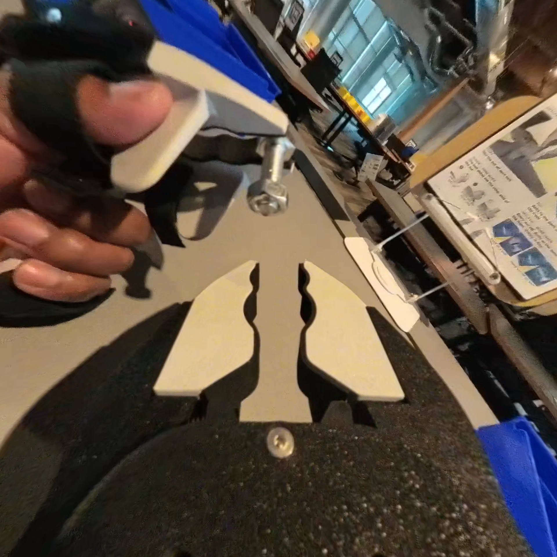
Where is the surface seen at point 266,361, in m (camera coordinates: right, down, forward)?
(-0.011, 0.079, 0.222)

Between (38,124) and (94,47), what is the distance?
0.122ft

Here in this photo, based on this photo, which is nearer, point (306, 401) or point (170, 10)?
point (306, 401)

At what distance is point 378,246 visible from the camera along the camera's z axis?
0.545 meters

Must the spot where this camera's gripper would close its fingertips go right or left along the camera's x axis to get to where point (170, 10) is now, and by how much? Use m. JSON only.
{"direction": "left", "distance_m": 0.161}

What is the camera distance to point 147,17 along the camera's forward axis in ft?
0.511

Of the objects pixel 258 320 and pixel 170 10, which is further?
pixel 170 10

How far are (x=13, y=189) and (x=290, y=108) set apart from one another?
2909mm

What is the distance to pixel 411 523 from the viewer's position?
3.9 centimetres

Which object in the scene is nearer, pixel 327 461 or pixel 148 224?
pixel 327 461

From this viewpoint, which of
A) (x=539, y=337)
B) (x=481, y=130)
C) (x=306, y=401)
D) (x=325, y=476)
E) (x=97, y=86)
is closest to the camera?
(x=325, y=476)

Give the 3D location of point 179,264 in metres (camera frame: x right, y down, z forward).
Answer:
(-0.093, -0.013, 0.219)

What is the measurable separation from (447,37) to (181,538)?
7.254 metres

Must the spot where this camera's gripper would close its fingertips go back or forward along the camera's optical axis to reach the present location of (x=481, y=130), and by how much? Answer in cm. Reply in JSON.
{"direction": "forward", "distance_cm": 30.2}

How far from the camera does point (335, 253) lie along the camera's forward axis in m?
0.446

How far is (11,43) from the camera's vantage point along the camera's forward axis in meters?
0.094

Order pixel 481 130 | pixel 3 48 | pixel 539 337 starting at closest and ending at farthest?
pixel 3 48 < pixel 481 130 < pixel 539 337

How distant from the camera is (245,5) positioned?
8.915 ft

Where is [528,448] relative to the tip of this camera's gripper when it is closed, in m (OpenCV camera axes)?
(0.259, 0.186, 0.098)

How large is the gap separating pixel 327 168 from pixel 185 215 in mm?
4287

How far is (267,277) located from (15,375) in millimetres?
212

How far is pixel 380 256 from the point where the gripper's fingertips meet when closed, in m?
0.519

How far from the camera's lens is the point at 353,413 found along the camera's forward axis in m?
0.064

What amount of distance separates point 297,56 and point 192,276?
593.7 centimetres

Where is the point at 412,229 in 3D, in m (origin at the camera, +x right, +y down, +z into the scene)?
(0.964, -0.353, 1.676)

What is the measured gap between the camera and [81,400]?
132 mm

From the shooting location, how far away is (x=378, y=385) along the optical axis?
0.208 feet
